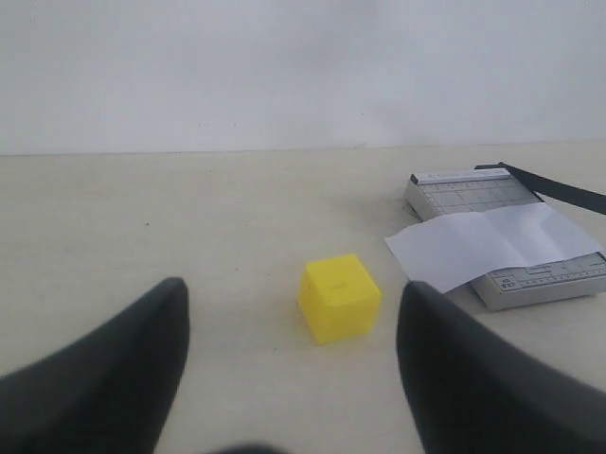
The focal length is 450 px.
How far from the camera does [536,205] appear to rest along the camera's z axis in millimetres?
651

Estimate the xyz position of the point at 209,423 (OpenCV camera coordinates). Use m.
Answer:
(-0.075, 0.188, 0.400)

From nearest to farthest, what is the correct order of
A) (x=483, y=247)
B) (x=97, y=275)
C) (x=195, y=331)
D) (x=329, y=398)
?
(x=329, y=398)
(x=195, y=331)
(x=97, y=275)
(x=483, y=247)

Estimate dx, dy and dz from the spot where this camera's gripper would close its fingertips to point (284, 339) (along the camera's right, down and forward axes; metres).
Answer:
(-0.012, 0.109, 0.353)

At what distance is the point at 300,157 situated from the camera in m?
0.750

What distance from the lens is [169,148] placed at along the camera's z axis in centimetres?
70.5

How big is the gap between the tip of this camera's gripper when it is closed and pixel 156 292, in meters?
0.037

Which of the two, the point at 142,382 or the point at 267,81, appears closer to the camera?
the point at 142,382

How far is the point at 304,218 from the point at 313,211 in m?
0.023

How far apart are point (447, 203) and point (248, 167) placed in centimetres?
29.9

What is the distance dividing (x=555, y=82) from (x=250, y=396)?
746 mm

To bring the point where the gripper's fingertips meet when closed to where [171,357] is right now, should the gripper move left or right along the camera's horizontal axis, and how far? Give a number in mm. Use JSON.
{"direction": "left", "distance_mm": 28}

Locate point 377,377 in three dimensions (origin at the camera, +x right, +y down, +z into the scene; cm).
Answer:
(8.0, 17.0, 45.5)

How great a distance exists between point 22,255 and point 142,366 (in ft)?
1.682

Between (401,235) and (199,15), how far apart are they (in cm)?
39.1

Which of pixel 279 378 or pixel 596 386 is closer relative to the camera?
pixel 279 378

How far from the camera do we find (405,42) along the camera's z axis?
0.687m

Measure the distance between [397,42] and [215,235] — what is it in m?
0.394

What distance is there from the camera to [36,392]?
6.3cm

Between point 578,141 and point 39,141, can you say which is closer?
point 39,141

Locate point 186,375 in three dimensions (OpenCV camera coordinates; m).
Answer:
(-0.104, 0.158, 0.431)

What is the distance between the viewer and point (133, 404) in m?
0.081

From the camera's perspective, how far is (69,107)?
0.626 meters

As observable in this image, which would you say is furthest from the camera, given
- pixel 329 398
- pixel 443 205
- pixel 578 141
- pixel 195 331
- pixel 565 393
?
pixel 578 141

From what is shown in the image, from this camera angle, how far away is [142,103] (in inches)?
25.49

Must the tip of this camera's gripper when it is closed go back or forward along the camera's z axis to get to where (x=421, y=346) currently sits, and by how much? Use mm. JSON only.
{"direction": "back", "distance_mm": 18}

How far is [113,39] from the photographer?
58.3cm
